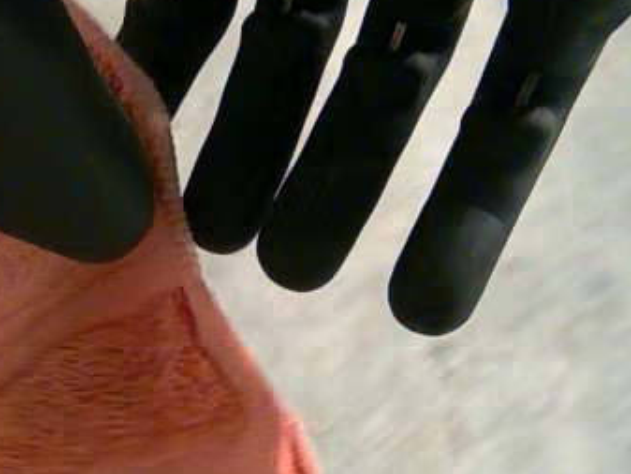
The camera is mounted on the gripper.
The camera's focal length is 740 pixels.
- From the camera, how far is the point at <598, 446>?
1. 1.645m
2. 0.755m
- 2
- Roughly how far is the point at <598, 446> from the point at <467, 66> in the actual scene?
1. 0.407m
2. 0.039m
3. 0.086m
4. 0.187m
- 1
- Checking: how far is the point at <609, 70> from my camera right now?
1. 1.314m
2. 0.919m
- 2
- How far does the camera sit from the point at <555, 414>?
1. 0.401m
2. 0.740m
3. 2.516m
4. 1.365m
- 2
- Distance of the point at <624, 422> from the lens?
1. 0.779m
2. 1.624m
3. 0.374m
- 1
- Is the distance from the camera to the point at <223, 302> greater than the distance to the point at <401, 173>?
1. Yes
2. No
- 2
- How far does the point at <467, 66> lie from the point of view of this shot?
1. 0.816m
2. 1.332m
- 1
